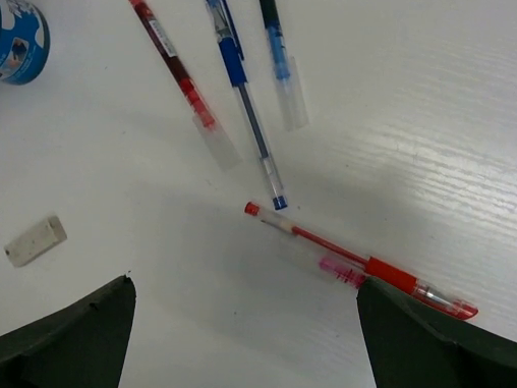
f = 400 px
Should a gripper that must stay clear of the red pen located at (353, 267) avoid moving right from the beige eraser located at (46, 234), as seen by the camera?
=> Yes
If this photo were printed on thin paper and held up to a light, would the beige eraser look to the right or left of the blue pen located at (231, 51) when seen from the front?
=> Left
If you stood in front of the camera looking at it, would the red pen located at (353, 267) be on your left?
=> Yes
